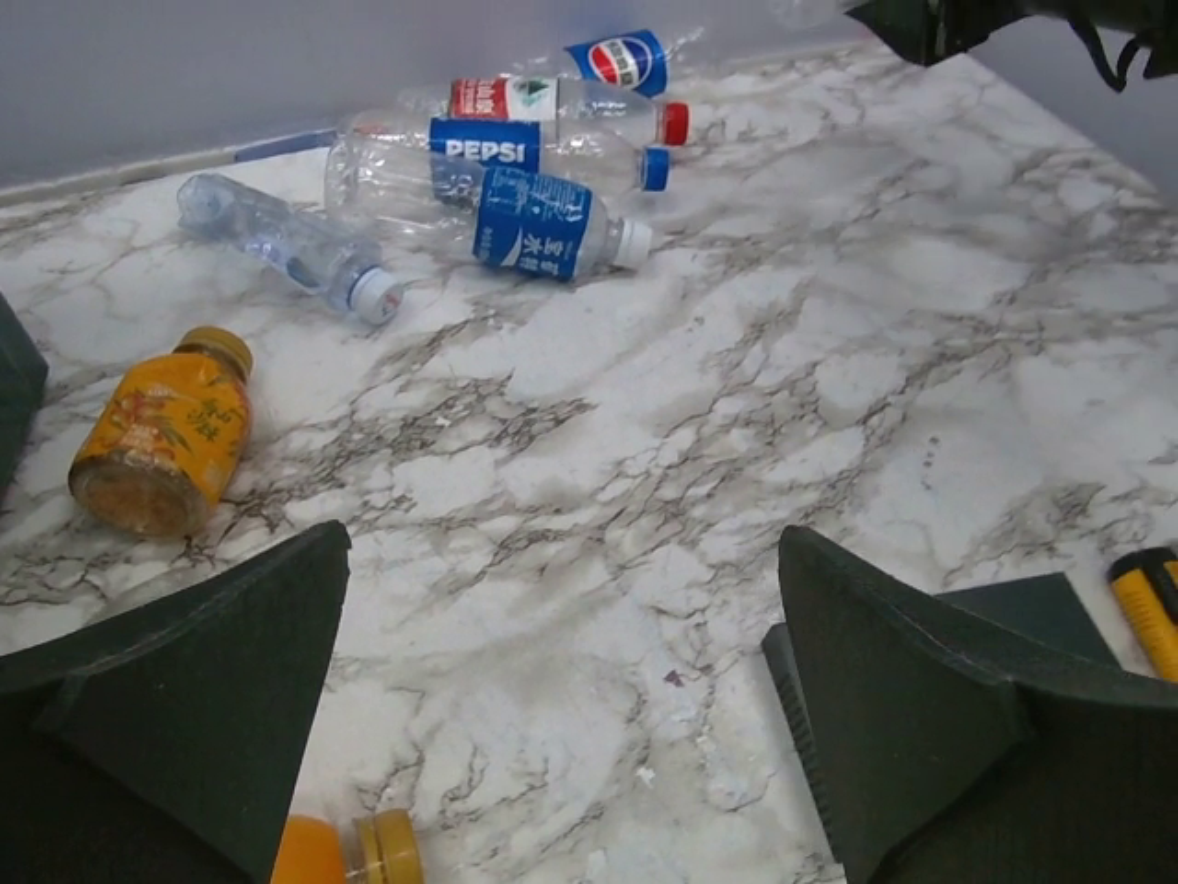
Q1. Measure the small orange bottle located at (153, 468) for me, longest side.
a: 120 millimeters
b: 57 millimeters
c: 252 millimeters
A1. a

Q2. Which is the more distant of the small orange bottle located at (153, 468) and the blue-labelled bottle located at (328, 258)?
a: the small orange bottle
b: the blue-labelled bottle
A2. b

